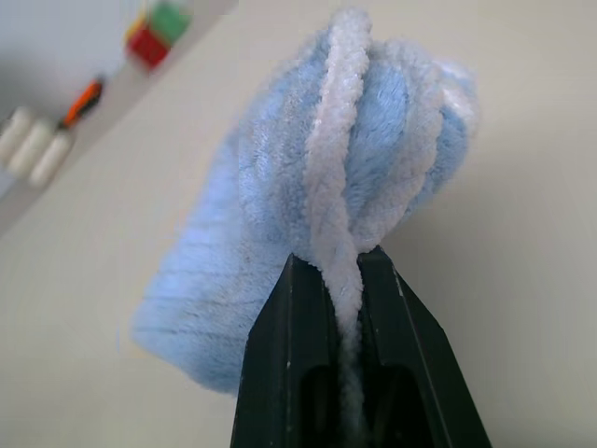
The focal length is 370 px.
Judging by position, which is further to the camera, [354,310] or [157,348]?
[157,348]

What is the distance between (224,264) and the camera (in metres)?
0.11

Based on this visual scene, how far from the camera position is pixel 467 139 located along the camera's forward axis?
78mm

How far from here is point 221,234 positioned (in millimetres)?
115

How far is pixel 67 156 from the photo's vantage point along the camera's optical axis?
0.56 m

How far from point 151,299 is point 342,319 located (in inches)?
3.17

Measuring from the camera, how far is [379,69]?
0.08 metres

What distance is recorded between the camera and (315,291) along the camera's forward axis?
2.59 inches

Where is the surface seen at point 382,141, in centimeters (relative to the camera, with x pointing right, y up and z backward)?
(1.8, 1.7, -7.6)

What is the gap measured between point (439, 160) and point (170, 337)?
0.299 ft

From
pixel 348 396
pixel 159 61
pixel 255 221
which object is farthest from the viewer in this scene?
pixel 159 61

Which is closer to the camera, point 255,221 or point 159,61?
point 255,221

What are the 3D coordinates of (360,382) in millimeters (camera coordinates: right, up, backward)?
(11, -27, -64)

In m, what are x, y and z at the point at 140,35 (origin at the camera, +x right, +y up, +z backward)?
(-0.196, 0.236, -0.457)

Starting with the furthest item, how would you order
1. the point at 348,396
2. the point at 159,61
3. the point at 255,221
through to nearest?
the point at 159,61
the point at 255,221
the point at 348,396

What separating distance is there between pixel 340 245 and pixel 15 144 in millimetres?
619

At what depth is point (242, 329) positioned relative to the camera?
0.334ft

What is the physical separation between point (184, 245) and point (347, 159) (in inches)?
2.80

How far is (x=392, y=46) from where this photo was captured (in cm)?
8.3

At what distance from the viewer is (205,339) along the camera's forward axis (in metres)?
0.11

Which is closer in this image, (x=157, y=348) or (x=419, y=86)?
(x=419, y=86)
